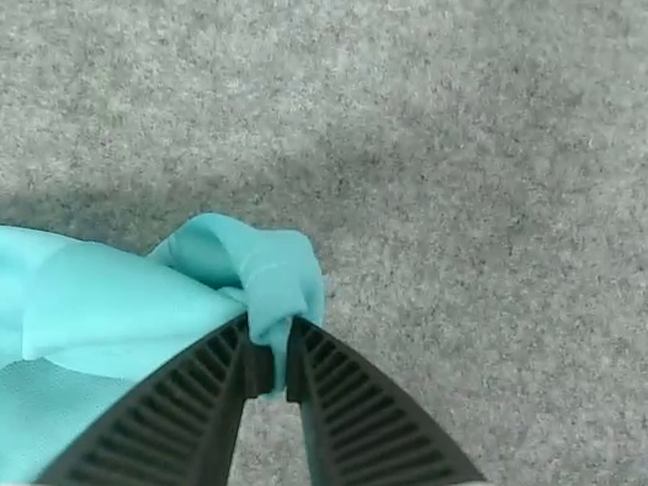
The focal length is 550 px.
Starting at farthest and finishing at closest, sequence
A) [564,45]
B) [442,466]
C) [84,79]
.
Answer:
[564,45]
[84,79]
[442,466]

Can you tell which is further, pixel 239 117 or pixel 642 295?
pixel 642 295

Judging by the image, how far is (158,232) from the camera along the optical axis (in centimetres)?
21.8

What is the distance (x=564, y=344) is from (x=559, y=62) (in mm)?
123

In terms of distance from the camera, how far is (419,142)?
232 millimetres

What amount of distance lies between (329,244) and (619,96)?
0.470 feet

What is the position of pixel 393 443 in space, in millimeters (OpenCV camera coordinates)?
(11, 32, 90)

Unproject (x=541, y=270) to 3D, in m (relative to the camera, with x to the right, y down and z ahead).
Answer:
(0.095, 0.012, 0.246)

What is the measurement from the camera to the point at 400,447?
90 mm

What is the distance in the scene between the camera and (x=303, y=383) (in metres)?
0.115

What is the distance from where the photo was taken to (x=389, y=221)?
23.2cm

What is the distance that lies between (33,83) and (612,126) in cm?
23.8

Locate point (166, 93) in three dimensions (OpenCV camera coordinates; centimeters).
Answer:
(-6.1, -5.8, 21.4)

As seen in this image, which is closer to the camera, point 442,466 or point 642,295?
point 442,466

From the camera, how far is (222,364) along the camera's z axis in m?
0.113

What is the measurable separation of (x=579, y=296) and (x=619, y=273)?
0.070 feet

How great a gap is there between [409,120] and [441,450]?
0.166 meters

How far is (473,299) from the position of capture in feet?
0.792

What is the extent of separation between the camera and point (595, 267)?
25.0cm

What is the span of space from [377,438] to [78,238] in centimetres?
16.2

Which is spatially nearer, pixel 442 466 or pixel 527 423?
pixel 442 466

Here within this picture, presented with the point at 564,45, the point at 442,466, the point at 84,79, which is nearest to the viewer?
the point at 442,466

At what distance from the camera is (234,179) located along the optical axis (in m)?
0.221
